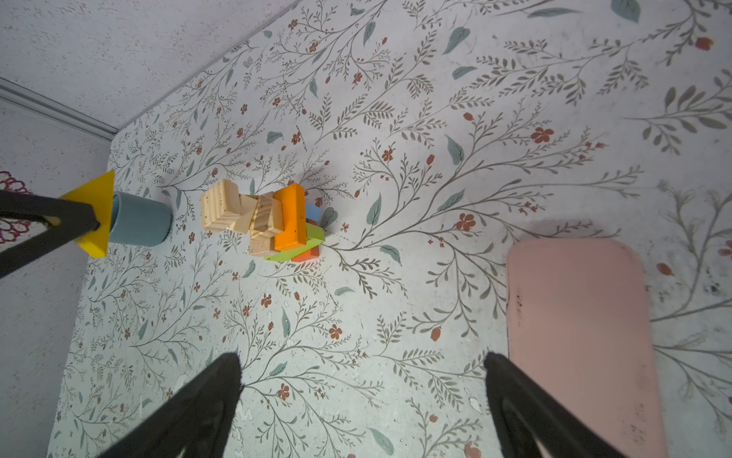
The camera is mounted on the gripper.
(1) depth from camera for point (481, 219)
Round it.
Solution: Point (481, 219) has a depth from the camera of 22 cm.
(2) Compare the depth of point (493, 312) and point (610, 283). Which is farther?
Solution: Of the two, point (493, 312) and point (610, 283), the farther is point (493, 312).
(3) In terms of distance from the camera, by what margin does point (329, 164) exceed point (185, 421)? Round it.
Solution: Taking point (185, 421) as the reference, point (329, 164) is farther away by 25 cm.
(4) depth of point (349, 220)
Round it.
Solution: Measured from the camera, point (349, 220) is 28 cm away.
(5) Point (130, 154): less than 100 cm from camera? Reply YES or NO.
Solution: YES
(6) Please compute the straight-line distance between point (329, 164) and point (130, 154). Round it.
Solution: In the real scene, point (329, 164) and point (130, 154) are separated by 58 cm, point to point.
